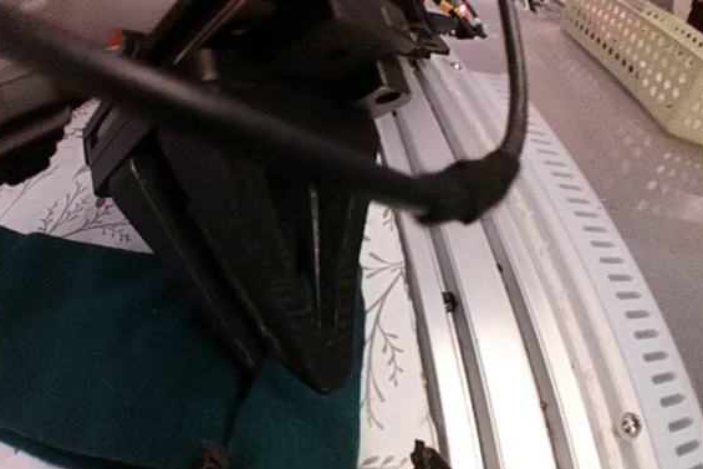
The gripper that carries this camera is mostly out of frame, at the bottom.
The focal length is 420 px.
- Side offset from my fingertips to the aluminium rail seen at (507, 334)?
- right 0.073 meters
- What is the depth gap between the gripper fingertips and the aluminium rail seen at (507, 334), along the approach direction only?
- ~0.062 meters
